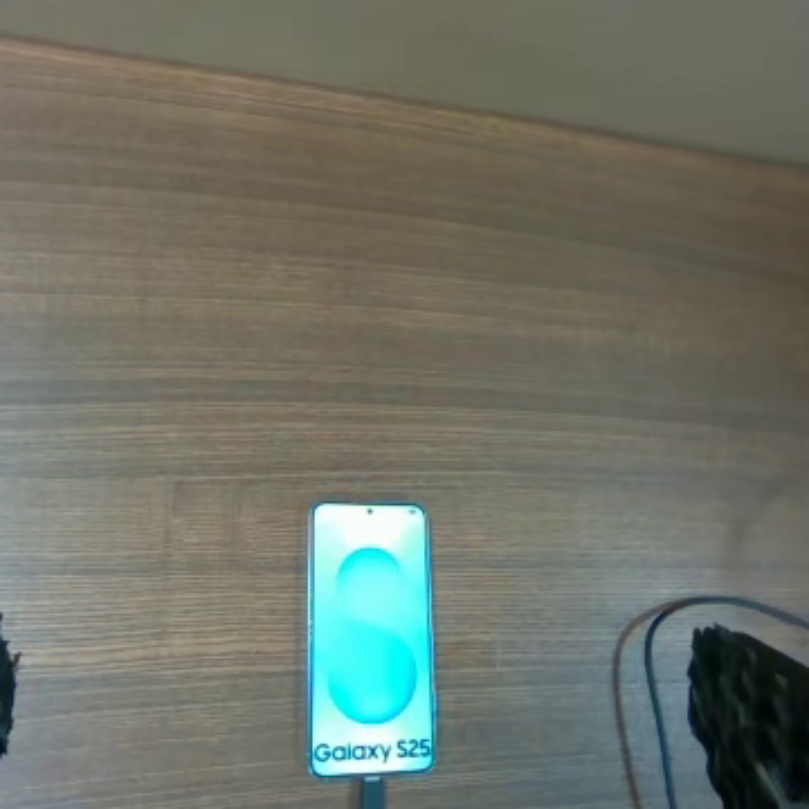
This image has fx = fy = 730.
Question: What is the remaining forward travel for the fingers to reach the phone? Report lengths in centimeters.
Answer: 25.4 cm.

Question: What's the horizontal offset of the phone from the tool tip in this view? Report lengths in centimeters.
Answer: Right 0.4 cm.

